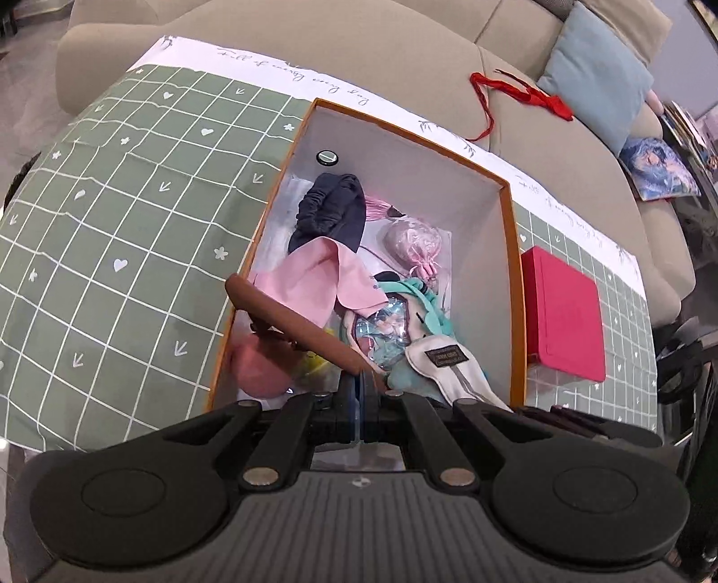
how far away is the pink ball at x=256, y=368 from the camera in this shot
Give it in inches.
9.0 inches.

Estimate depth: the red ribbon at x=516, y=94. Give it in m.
0.652 metres.

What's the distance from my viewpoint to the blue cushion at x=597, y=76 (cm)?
71.7 centimetres.

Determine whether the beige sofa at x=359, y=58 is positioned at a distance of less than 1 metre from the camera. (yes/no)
Yes.

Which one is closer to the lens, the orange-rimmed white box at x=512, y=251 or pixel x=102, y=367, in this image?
Pixel x=102, y=367.

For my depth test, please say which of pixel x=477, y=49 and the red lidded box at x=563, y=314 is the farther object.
Pixel x=477, y=49.

